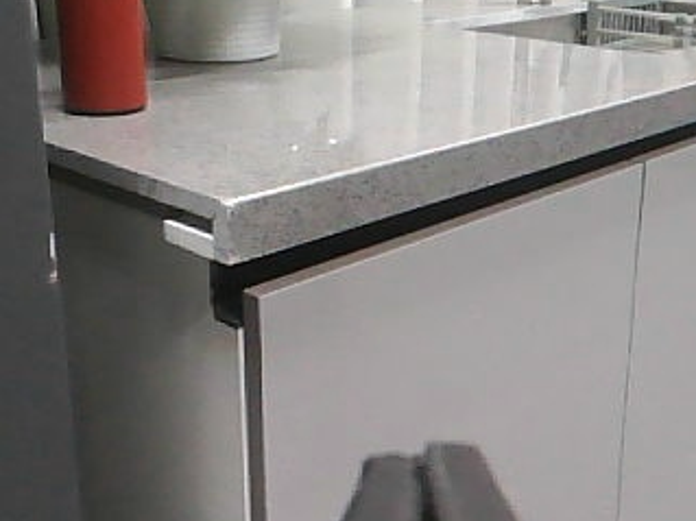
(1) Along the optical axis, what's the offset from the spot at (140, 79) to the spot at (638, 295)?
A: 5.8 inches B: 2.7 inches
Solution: A
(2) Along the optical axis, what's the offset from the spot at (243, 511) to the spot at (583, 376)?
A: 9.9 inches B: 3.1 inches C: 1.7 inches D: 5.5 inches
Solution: A
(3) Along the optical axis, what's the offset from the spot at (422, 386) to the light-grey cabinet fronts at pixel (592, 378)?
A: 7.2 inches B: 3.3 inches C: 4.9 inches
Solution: A
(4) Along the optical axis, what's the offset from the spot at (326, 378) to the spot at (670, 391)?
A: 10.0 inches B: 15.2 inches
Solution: B
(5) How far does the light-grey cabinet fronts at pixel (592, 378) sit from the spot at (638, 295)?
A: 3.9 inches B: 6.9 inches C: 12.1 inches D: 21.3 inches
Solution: A
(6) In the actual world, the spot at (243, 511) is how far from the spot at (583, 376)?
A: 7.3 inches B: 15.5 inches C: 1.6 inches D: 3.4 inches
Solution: B
